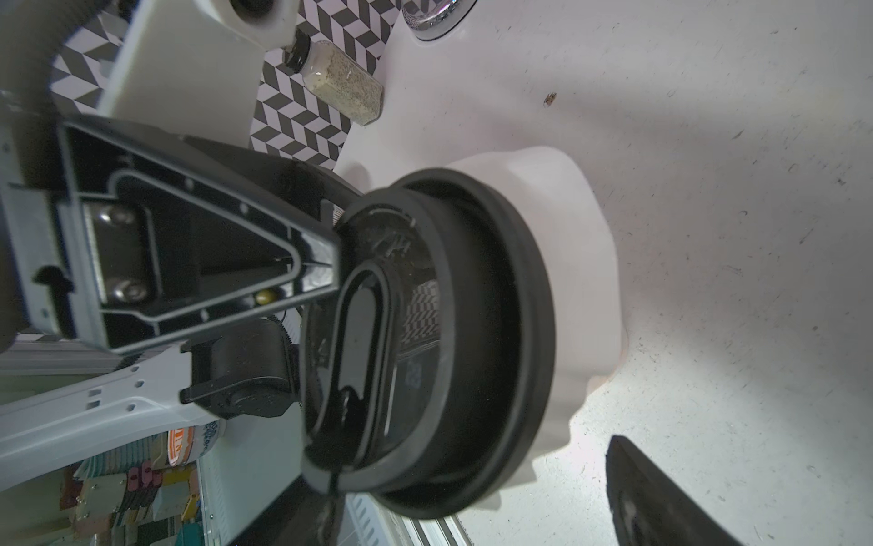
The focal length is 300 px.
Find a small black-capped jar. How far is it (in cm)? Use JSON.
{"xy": [340, 89], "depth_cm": 37.2}
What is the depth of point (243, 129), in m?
0.136
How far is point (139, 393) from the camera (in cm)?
25.7
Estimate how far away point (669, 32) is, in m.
0.224
